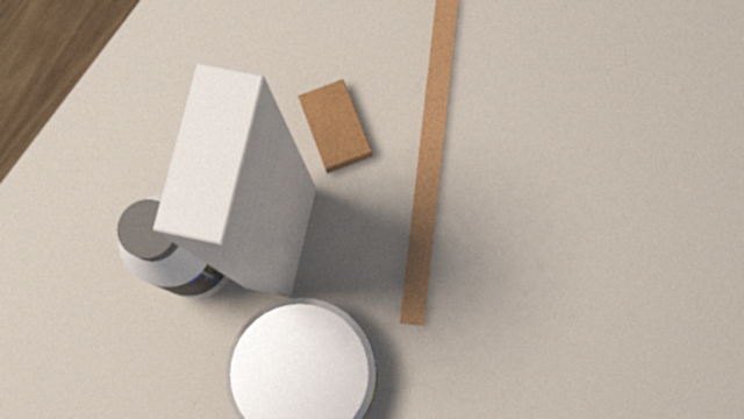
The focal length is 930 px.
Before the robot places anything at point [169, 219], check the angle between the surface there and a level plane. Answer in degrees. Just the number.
0
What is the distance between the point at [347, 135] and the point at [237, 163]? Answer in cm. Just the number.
21
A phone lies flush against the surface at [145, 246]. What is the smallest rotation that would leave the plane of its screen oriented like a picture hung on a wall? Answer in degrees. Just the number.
90
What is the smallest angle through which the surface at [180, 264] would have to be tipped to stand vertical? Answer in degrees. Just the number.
28
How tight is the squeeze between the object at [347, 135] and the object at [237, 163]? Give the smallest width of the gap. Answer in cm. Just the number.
1
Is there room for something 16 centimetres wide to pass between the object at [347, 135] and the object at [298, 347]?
no
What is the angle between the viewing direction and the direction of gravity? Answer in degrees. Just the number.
11
